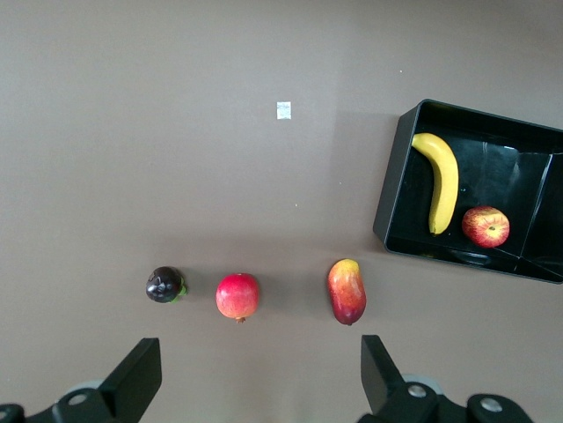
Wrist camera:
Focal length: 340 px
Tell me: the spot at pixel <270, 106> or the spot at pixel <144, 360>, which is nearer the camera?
spot at pixel <144, 360>
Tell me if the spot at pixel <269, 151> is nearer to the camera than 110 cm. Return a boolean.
True
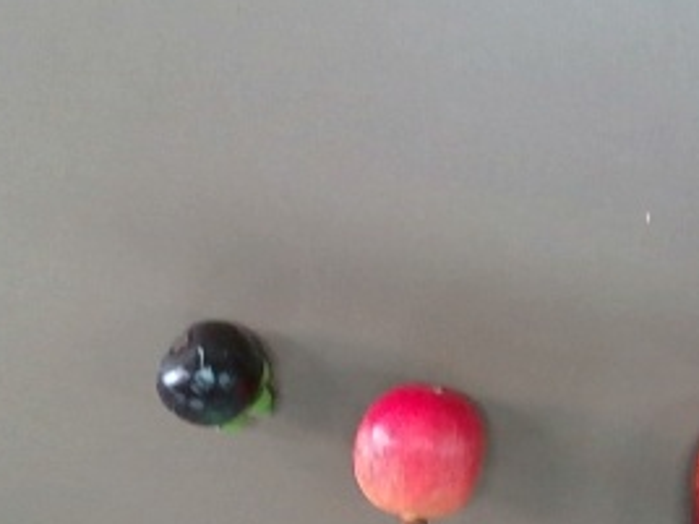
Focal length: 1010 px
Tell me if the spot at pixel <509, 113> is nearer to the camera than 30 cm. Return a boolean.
False
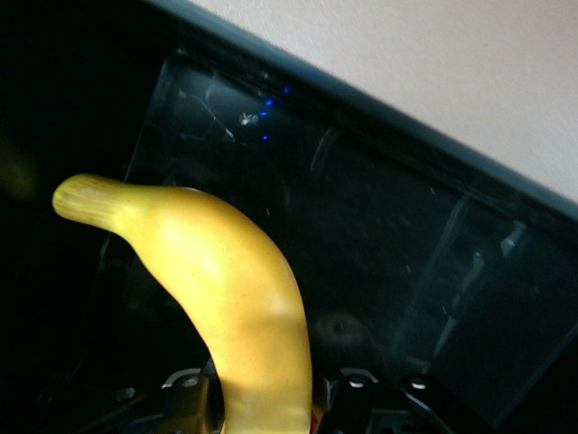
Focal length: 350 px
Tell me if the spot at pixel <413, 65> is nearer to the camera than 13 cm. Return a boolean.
False
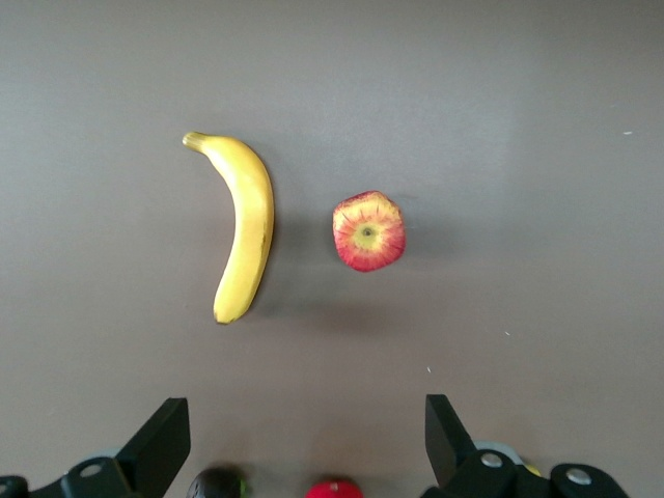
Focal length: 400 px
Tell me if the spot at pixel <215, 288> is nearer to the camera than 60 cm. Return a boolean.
True
